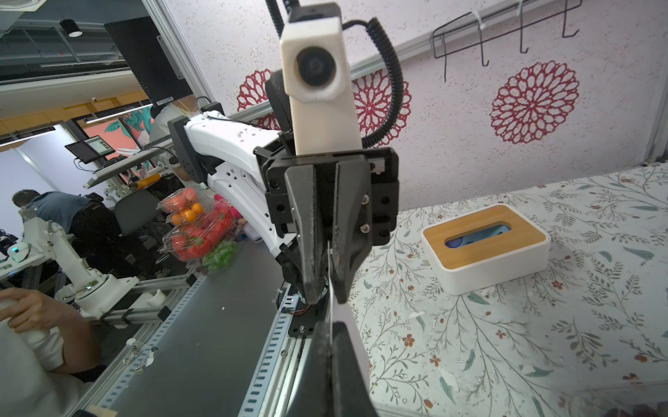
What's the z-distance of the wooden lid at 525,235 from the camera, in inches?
Around 15.7 in.
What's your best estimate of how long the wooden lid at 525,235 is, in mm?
close to 170 mm
